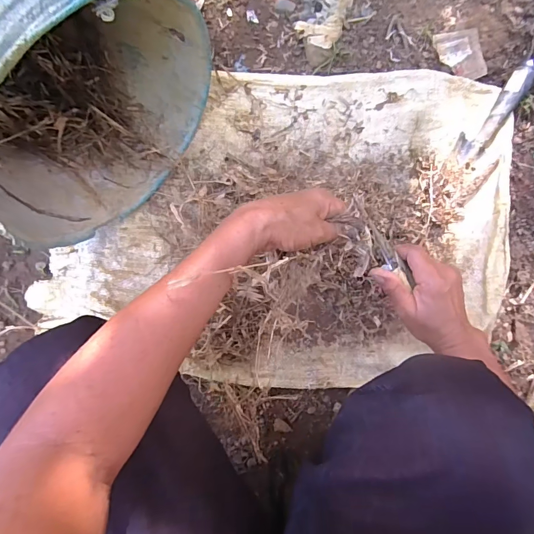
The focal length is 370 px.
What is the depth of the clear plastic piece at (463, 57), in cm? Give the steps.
Edge pixels: (461, 30), (474, 80)
Physical size ≈ 7.7 cm
Size in the image = sqrt((474 - 461)^2 + (80 - 30)^2) = 52 px
Distance from the camera = focal length * physical size / size in the image = 370 * 7.7 / 52 = 54.8 cm
